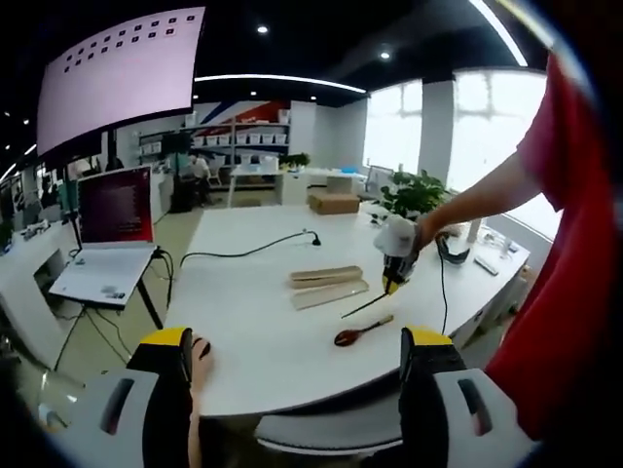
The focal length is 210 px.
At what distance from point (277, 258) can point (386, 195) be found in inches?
30.26

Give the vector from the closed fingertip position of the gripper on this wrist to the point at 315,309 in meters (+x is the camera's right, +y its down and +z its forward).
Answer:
(0.029, 0.140, 0.390)

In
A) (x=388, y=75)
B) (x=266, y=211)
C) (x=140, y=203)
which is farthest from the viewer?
(x=388, y=75)

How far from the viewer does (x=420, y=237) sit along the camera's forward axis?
358 millimetres

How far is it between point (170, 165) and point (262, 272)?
4345 mm

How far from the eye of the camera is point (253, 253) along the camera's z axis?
0.77 meters

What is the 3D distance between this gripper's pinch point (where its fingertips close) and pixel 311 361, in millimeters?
319

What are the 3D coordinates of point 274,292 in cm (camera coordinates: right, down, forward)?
(-8.7, 15.9, 57.1)

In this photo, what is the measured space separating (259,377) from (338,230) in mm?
811

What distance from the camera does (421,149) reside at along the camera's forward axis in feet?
9.32

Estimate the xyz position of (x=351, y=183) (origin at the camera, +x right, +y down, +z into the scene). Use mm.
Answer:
(877, -992, 3761)

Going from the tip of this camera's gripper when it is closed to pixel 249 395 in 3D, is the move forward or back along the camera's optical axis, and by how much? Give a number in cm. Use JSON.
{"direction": "forward", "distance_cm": 15.8}

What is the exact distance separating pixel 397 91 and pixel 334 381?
4784mm

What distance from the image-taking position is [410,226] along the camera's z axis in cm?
33.3

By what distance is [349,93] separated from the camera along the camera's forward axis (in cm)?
479.3

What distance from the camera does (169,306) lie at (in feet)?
1.49

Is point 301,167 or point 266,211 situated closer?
point 266,211

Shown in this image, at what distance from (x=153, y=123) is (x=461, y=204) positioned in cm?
692.6

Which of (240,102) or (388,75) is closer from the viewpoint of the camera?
(388,75)

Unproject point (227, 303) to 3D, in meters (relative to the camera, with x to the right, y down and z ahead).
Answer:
(-0.210, 0.181, 0.507)

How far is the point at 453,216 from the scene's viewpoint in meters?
0.31

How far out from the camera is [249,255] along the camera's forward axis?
75.0 cm

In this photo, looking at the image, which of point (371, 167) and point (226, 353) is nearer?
point (226, 353)

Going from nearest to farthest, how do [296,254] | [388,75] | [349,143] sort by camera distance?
1. [296,254]
2. [388,75]
3. [349,143]

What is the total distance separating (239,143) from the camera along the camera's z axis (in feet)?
17.81

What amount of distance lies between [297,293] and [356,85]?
5608 millimetres

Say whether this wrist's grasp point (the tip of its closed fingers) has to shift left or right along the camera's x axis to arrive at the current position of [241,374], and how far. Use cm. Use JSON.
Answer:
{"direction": "left", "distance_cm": 12.1}
